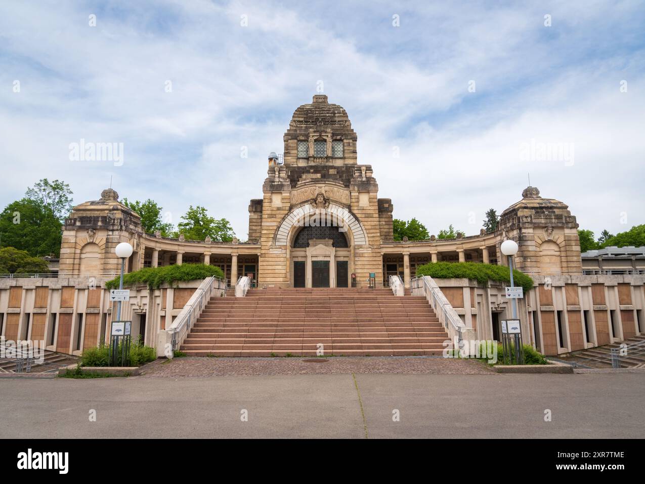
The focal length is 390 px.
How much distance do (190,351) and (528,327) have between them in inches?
755

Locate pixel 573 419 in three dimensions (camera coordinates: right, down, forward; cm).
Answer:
(425, 300, 662)

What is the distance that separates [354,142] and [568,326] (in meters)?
23.0

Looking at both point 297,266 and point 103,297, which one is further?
point 297,266

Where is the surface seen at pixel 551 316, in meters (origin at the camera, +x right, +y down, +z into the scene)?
(14.50, 4.70, 24.80)

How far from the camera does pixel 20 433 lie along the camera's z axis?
19.6 feet

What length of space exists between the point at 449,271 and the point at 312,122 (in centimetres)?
2408

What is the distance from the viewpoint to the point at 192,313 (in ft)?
55.1

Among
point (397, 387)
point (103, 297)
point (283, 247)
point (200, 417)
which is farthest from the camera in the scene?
point (283, 247)

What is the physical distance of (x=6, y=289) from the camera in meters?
26.5

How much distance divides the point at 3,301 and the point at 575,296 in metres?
38.1

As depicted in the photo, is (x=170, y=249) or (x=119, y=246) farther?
(x=170, y=249)

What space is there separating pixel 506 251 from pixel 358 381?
692 cm

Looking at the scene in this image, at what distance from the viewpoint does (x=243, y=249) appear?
38.6 metres

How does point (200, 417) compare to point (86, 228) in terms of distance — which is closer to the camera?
point (200, 417)

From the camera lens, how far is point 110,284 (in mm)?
22646

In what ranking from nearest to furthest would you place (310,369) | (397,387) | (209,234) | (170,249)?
(397,387) → (310,369) → (170,249) → (209,234)

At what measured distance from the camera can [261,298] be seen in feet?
67.1

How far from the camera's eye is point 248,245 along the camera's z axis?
1534 inches

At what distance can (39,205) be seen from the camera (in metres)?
52.9

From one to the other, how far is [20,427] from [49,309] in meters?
23.9

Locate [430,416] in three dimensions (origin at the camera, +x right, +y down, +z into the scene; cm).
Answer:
(190, 306, 685)

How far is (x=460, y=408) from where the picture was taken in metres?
7.34
